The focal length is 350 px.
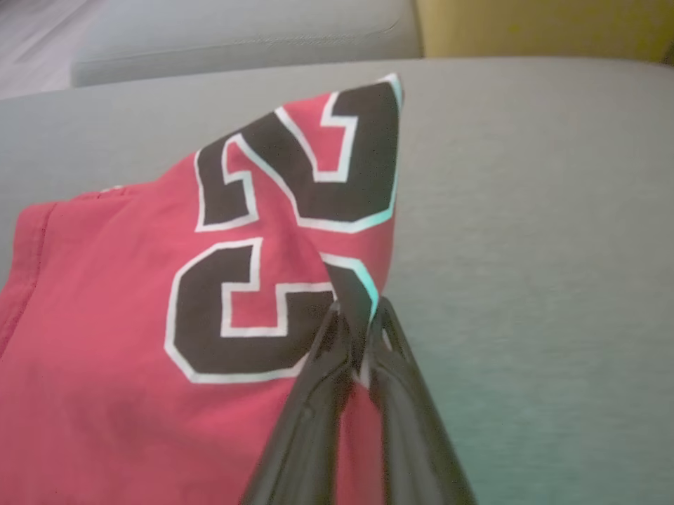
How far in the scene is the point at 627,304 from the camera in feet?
0.549

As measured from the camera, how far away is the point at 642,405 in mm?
139

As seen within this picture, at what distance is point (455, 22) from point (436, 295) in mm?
415

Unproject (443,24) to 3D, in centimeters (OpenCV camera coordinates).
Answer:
(13.9, -29.6, 46.0)

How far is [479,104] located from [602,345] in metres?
0.209

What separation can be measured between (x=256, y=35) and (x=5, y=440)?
0.531m

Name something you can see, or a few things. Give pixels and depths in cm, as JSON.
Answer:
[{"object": "folded red garment", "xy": [116, 365], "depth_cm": 16.0}]

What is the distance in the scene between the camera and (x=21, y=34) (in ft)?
5.726

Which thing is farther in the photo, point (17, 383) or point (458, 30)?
point (458, 30)

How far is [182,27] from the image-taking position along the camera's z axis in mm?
538

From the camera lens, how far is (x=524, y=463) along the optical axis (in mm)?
134

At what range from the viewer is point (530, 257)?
0.189 m

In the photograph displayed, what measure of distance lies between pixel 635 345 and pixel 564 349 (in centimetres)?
3.5

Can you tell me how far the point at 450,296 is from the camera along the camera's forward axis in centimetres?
18.0

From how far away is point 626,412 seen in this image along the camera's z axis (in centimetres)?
13.9

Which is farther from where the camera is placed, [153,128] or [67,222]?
[153,128]

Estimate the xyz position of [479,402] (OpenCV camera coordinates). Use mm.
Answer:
(65, 68, 149)

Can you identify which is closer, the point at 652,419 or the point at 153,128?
the point at 652,419
